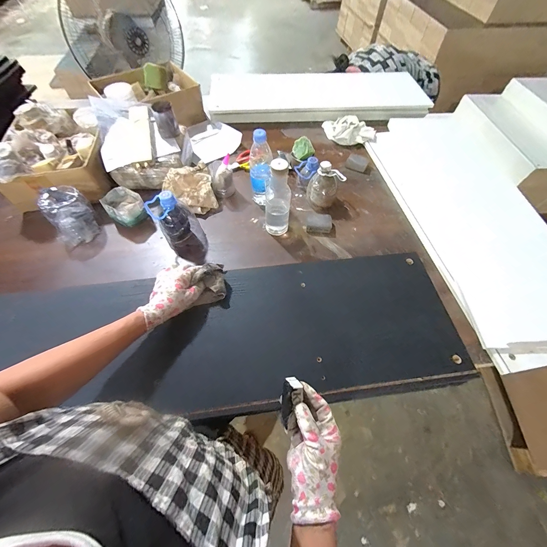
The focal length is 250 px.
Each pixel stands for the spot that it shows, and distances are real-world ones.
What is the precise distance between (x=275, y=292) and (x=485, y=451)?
4.162 feet

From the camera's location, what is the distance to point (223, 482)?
252 millimetres

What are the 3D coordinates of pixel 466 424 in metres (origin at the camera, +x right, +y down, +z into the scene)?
(0.869, 0.679, 1.142)

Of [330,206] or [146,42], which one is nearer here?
[330,206]

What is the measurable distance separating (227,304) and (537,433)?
4.610 feet

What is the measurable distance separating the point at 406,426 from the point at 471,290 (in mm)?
880

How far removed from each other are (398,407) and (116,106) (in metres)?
1.652

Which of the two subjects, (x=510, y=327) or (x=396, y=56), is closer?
(x=510, y=327)

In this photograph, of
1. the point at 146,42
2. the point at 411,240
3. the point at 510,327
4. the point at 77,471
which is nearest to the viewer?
the point at 77,471

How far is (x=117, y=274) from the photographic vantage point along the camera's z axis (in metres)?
0.637

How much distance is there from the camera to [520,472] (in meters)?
1.005

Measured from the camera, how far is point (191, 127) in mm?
941

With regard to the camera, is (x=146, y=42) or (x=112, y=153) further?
(x=146, y=42)

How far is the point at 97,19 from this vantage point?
98.1 centimetres

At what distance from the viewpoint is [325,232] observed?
2.322ft

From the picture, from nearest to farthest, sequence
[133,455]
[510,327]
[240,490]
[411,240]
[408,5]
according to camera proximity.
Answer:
[133,455], [240,490], [510,327], [411,240], [408,5]

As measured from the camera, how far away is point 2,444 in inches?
7.48

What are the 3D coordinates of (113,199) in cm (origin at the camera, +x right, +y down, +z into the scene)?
(-44.7, -20.5, 70.6)

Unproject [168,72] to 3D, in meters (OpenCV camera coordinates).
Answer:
(-0.389, -0.746, 0.941)

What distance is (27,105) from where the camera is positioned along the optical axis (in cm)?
72.8

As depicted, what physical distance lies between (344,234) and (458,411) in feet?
3.549

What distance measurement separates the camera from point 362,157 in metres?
0.838

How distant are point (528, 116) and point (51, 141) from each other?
2.270 meters
